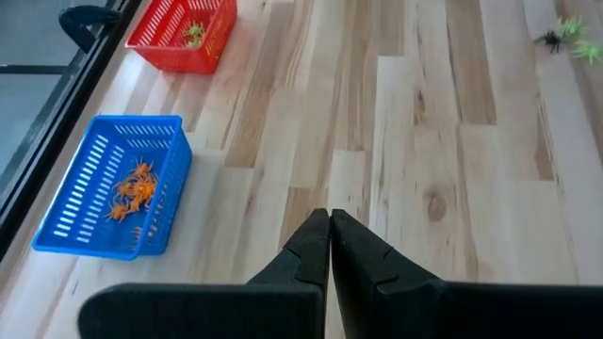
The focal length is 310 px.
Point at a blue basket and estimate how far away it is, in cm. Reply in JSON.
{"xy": [126, 139], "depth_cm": 37.1}
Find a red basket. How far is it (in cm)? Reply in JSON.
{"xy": [157, 39], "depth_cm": 44.2}
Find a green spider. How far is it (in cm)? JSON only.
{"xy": [572, 27], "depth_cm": 37.4}
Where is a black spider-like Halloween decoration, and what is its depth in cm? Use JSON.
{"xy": [551, 38], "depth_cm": 37.1}
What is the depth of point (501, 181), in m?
0.305
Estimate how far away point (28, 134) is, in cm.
161.8
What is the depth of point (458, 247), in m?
0.285
